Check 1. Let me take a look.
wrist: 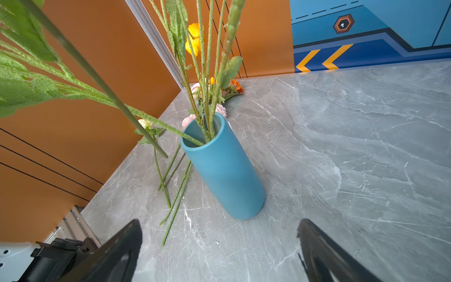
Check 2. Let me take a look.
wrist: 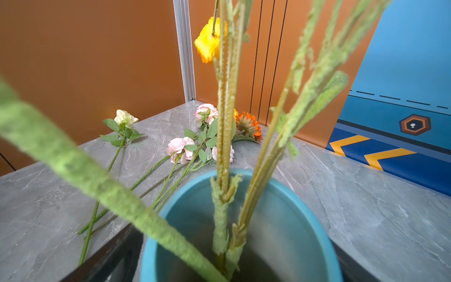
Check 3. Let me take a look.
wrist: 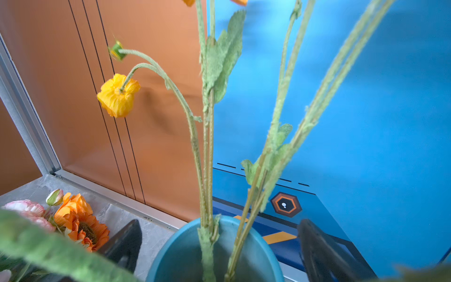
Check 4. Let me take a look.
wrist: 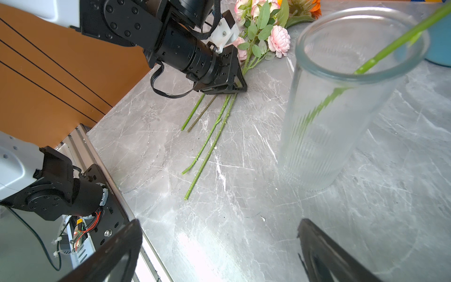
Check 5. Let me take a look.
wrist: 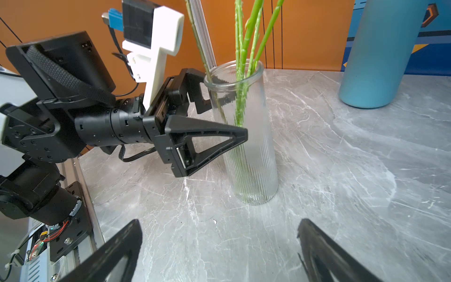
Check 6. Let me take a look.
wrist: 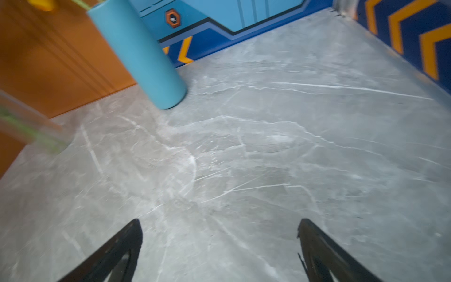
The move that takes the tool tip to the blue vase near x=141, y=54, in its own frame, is 151 mm left, 82 mm up and 287 mm forward.
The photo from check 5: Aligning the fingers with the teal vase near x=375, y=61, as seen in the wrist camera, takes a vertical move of 71 mm up.
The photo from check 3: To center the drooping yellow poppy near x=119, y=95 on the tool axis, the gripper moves 143 mm left and 33 mm up.
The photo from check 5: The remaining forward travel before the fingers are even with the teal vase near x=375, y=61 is 260 mm.
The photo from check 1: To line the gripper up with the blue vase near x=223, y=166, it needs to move 7 mm right.
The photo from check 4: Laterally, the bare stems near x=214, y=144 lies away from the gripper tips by 8 mm left.
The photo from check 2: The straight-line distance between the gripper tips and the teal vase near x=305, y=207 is 50 mm.
